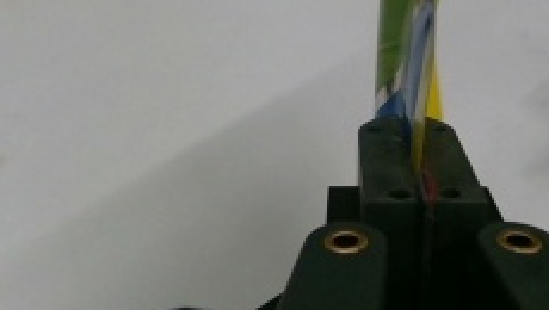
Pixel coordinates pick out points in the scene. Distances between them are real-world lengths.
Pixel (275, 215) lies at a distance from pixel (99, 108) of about 12 cm.
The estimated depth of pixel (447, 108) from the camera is 33 cm.
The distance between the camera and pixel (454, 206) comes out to 8 cm.
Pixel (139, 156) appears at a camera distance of 29 cm.
